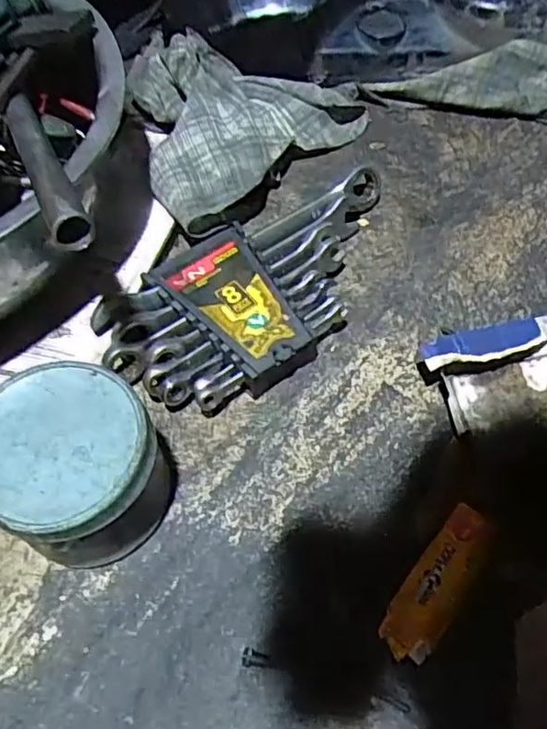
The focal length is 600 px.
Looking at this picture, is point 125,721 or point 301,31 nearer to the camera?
point 125,721

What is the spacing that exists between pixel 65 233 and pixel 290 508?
0.773 feet

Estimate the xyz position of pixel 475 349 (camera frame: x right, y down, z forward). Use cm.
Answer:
(15.2, -1.1, 45.1)

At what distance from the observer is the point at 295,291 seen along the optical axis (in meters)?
0.47

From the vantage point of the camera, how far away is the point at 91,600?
15.10 inches

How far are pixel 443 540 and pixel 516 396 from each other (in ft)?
0.43

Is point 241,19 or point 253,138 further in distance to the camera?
point 241,19

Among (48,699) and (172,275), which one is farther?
(172,275)

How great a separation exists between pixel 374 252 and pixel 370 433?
17.0cm

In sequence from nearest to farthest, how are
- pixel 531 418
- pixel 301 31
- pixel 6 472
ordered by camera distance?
pixel 6 472 → pixel 531 418 → pixel 301 31

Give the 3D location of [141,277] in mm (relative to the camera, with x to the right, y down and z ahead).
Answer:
(-105, -69, 478)

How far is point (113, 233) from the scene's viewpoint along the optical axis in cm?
51.3

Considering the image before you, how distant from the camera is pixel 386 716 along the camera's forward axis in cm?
39.1

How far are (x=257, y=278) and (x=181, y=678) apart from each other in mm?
285

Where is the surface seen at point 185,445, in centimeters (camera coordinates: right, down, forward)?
(-6.4, 6.0, 44.1)

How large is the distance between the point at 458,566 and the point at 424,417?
0.362 feet

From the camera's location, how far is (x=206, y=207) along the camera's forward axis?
0.50 metres

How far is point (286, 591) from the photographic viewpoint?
1.354ft

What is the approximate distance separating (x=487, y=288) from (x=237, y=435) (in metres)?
0.25

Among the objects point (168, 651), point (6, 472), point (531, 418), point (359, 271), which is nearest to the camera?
point (6, 472)

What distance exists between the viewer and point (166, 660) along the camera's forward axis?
382 mm

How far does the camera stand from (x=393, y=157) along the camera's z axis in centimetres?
59.1

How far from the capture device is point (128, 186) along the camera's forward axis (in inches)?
20.86
